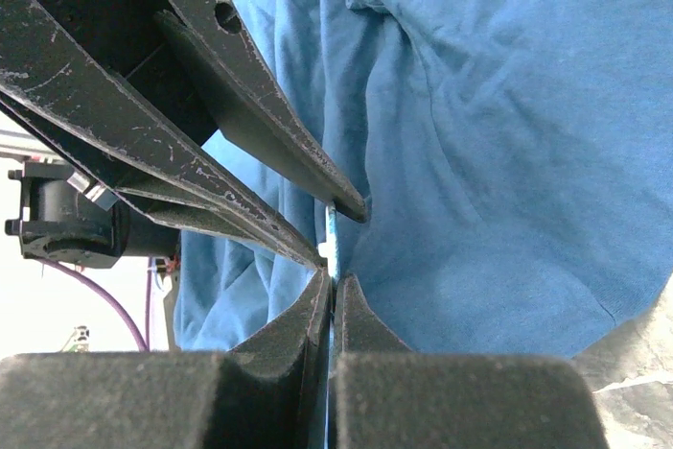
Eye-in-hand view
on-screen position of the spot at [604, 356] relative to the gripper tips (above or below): Below.
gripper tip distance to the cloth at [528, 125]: 11.3 cm.
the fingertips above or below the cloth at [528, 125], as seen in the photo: Below.
